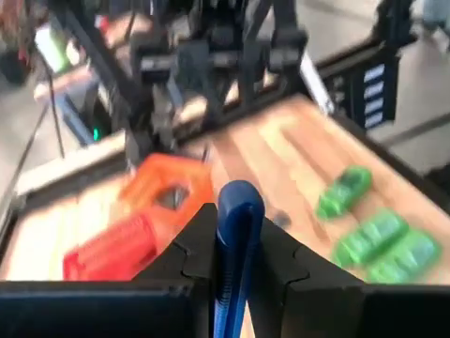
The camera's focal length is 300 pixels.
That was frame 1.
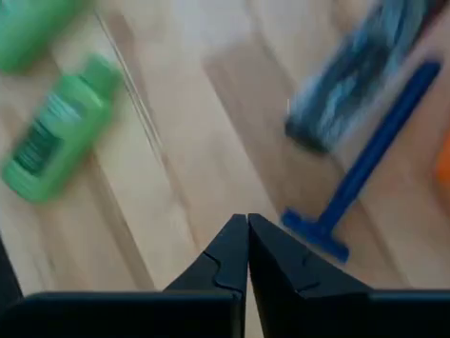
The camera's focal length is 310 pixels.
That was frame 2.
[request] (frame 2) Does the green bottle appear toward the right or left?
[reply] left
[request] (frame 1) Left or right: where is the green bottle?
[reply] right
